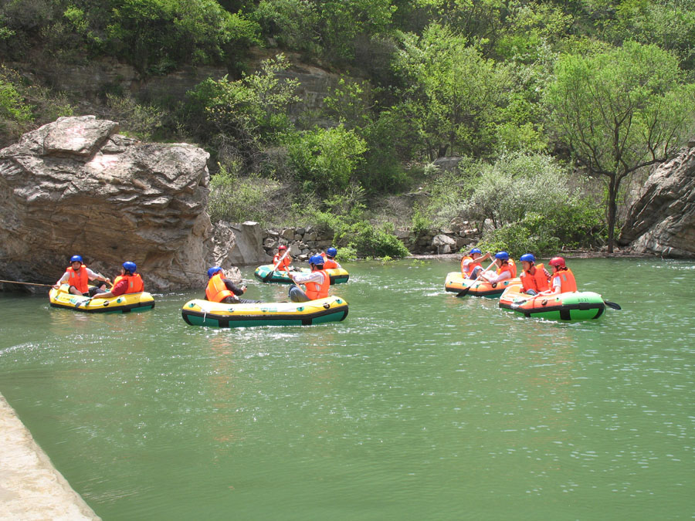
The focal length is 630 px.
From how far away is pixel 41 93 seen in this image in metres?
26.0

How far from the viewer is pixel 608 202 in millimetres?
25828

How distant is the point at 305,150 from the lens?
28562 mm

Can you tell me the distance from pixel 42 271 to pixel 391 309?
895 cm

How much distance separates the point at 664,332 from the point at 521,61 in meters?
28.0

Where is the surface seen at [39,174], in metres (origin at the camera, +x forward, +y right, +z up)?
(14.20, -6.92, 1.93)

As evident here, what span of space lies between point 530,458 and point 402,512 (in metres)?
1.42

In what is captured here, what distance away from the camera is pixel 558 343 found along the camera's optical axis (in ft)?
31.6

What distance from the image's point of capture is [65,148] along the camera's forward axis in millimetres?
14461

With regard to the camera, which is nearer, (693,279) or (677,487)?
(677,487)

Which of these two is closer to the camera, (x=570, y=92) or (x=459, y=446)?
(x=459, y=446)

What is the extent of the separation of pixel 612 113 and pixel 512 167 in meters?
4.05

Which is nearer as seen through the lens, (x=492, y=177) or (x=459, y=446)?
(x=459, y=446)

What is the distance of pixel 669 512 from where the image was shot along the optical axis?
14.4ft

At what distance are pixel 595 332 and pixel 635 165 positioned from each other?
16.6 metres

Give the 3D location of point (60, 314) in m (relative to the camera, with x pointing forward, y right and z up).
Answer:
(12.93, -5.87, -1.11)

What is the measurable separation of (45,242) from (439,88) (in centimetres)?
2177

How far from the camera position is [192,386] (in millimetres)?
7535

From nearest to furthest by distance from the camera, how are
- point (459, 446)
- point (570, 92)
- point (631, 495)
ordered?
point (631, 495) → point (459, 446) → point (570, 92)

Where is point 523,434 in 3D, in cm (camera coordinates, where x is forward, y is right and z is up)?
(581, 162, -160)

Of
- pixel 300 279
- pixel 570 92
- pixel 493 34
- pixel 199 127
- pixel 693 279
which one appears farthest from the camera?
pixel 493 34

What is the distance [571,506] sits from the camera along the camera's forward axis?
4.45 metres

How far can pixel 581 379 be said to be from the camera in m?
7.60
